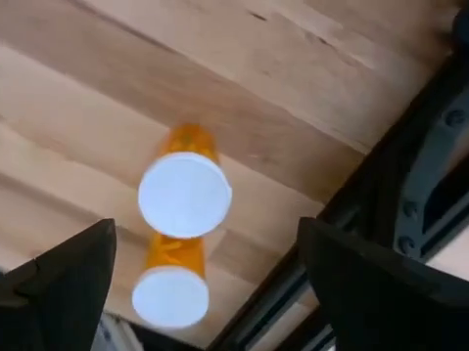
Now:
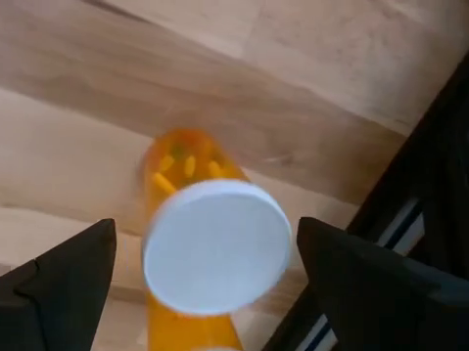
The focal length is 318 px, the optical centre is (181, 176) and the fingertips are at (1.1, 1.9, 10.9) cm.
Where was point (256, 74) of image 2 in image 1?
[246, 93]
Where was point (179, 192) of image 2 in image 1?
[166, 155]
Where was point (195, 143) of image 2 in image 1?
[196, 135]
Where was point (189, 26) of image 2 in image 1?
[203, 58]
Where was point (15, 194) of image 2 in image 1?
[78, 152]
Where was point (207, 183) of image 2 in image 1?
[183, 152]
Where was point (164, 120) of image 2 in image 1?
[179, 117]
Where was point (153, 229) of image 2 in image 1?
[144, 176]
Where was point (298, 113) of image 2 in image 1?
[277, 126]
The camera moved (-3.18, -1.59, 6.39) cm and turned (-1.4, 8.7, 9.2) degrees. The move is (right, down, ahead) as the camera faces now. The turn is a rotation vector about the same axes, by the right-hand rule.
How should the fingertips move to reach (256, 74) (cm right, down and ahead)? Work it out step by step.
In image 1: (246, 93)
Lens distortion: small
Corrected for the turn = (246, 93) rotated by (1.4, -8.7, -9.2) degrees = (183, 81)
Disparity in x = 183 - 256 = -73 px
Pixels from centre = 183 - 181 = 2 px
Depth = (focal length * move right - pixels from centre * move ahead) / disparity = (318 * (-3.18) - 2 * 6.39) / (-73) = (-1011.24 - 12.78) / (-73) = -1024.02 / (-73) = 14.0 cm
Right of the camera = (x - centre x) * depth / focal length = (256 - 181) * 14.0 / 318 = 3.3 cm
Down from the camera = (y - centre y) * depth / focal length = (74 - 176) * 14.0 / 318 = -4.5 cm
From the fingertips = (right, down, depth) - fingertips = (3.3, -4.5, 14.0) - (1.1, 1.9, 10.9) = (2.2, -6.4, 3.1) cm
Between the fingers? no
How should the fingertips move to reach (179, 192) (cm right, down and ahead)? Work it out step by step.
In image 1: (166, 155)
Lens distortion: small
Corrected for the turn = (166, 155) rotated by (1.4, -8.7, -9.2) degrees = (113, 153)
Disparity in x = 113 - 179 = -66 px
Pixels from centre = 113 - 181 = -68 px
Depth = (focal length * move right - pixels from centre * move ahead) / disparity = (318 * (-3.18) - (-68) * 6.39) / (-66) = (-1011.24 - (-434.52)) / (-66) = -576.72 / (-66) = 8.7 cm
Right of the camera = (x - centre x) * depth / focal length = (179 - 181) * 8.7 / 318 = -0.1 cm
Down from the camera = (y - centre y) * depth / focal length = (192 - 176) * 8.7 / 318 = 0.4 cm
From the fingertips = (right, down, depth) - fingertips = (-0.1, 0.4, 8.7) - (1.1, 1.9, 10.9) = (-1.2, -1.5, -2.2) cm
Between the fingers? no
